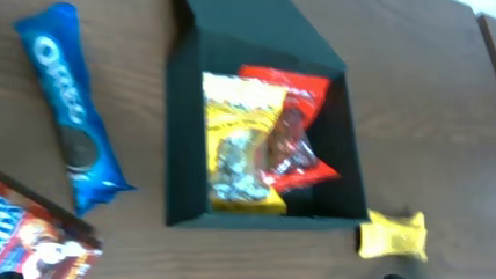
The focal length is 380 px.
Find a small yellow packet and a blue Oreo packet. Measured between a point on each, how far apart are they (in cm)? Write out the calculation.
Small yellow packet: at (393, 235), depth ≈ 48.5 cm
Blue Oreo packet: at (71, 108), depth ≈ 30.7 cm
Difference in the image plane ≈ 38.2 cm
Depth difference = 48.5 − 30.7 = 17.8 cm
Distance = √(difference in the image plane² + depth difference²) = √(38.2² + 17.8²) = 42.1 cm
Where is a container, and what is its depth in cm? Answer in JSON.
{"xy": [265, 220], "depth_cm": 34.5}
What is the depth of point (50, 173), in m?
0.326
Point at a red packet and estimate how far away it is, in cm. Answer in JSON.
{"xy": [294, 130], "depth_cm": 40.6}
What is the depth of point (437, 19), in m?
0.766
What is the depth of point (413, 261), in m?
0.527
